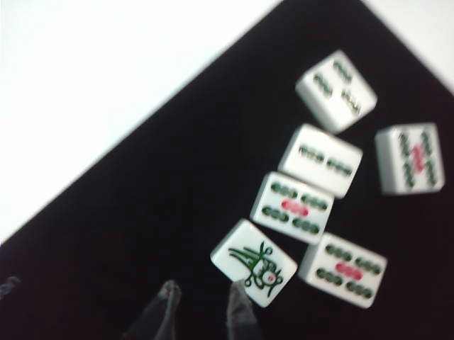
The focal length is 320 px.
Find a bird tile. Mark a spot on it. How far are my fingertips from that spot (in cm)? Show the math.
Where the fingertips would meet: pixel (201, 299), depth ≈ 9.5 cm
Bird tile: pixel (254, 263), depth ≈ 19.3 cm
Forward = object depth − fingertip depth = 19.3 − 9.5 = 9.8 cm
Right of the fingertips ≈ 2.2 cm
Down from the fingertips ≈ 1.7 cm
Total distance = √(forward² + right² + down²) = √(9.8² + 2.2² + 1.7²) = 10.2 cm
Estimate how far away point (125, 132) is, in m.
0.218
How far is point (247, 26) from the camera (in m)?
0.237
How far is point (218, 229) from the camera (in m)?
0.216
